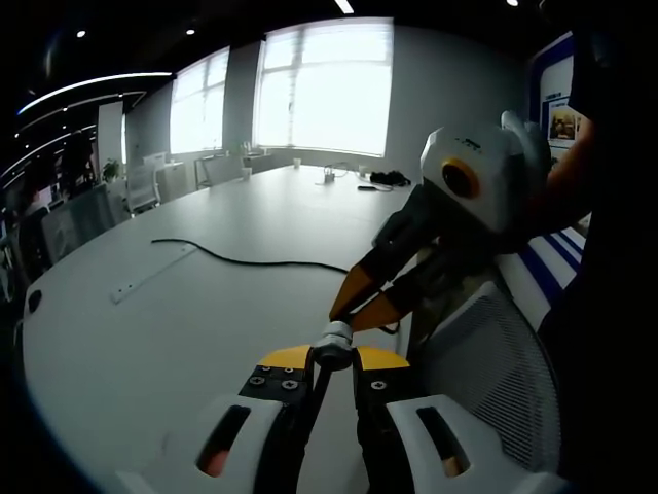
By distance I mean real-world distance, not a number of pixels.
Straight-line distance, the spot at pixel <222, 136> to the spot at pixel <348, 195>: 3033mm.
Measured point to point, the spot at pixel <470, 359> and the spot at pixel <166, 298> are 554mm apart.
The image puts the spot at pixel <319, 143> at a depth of 2502mm.
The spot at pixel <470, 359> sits 221mm from the camera.
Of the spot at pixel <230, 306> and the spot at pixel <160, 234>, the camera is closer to the spot at pixel <230, 306>.
